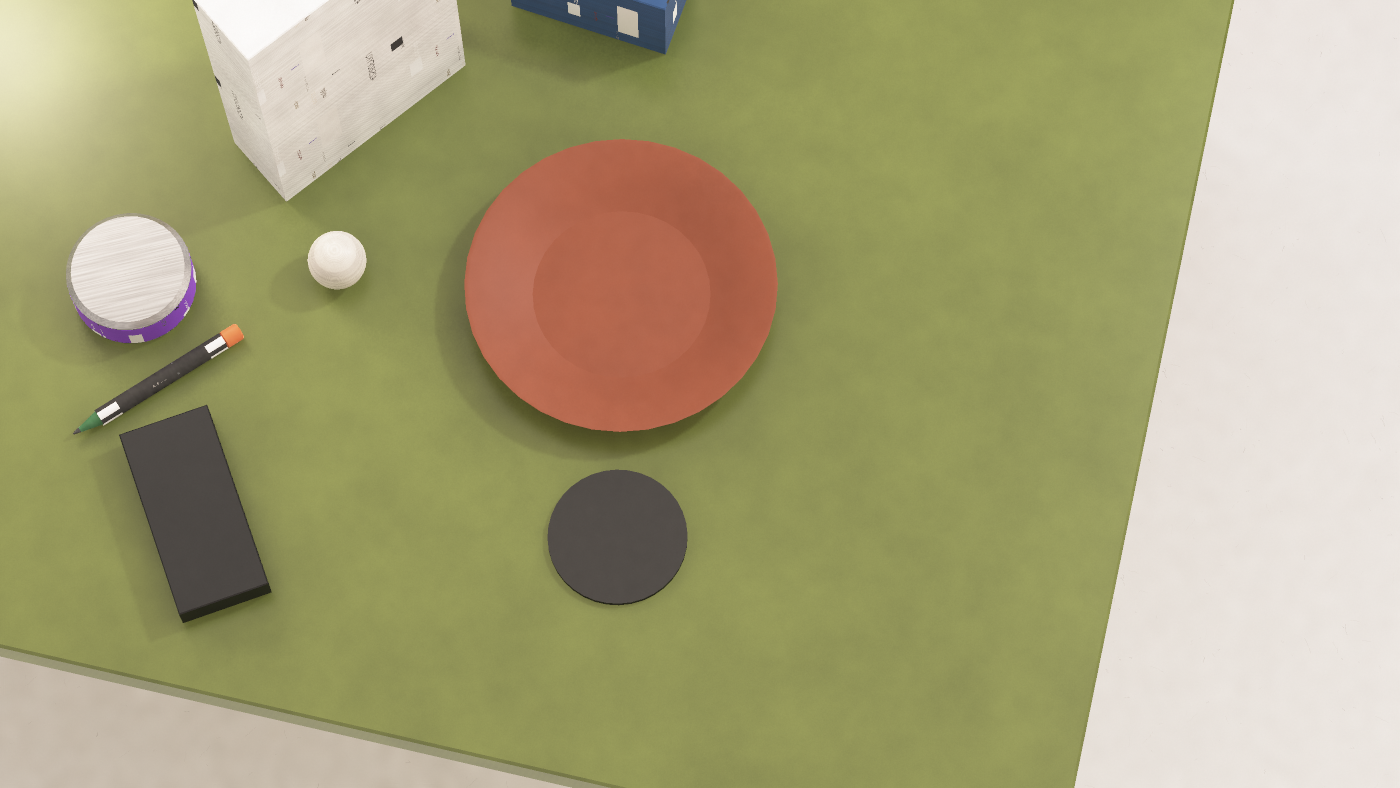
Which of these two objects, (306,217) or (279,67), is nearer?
(279,67)

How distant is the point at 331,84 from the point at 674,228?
0.261 metres

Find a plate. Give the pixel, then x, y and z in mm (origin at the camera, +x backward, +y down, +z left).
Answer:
(621, 285), at (-2501, -74, 54)

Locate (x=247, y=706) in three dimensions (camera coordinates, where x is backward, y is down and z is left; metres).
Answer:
(-2.414, 0.207, 0.299)

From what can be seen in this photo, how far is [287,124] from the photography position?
242.3cm

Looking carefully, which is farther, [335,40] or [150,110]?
[150,110]

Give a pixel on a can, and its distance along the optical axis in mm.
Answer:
(131, 278), 2468 mm

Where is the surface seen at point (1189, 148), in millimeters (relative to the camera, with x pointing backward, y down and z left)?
(-2540, -171, -341)

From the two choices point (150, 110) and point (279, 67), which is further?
point (150, 110)

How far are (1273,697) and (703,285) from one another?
38.45 inches

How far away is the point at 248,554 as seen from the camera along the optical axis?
2.418 m

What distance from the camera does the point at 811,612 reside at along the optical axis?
2428 mm

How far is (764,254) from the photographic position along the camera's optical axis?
248.9cm

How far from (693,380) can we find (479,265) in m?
0.167

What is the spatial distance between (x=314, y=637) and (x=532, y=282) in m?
0.288

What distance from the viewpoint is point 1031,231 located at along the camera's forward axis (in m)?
2.519

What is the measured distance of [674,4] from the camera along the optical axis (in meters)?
2.527

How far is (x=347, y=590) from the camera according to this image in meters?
2.433

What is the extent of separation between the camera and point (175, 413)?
2.474 m
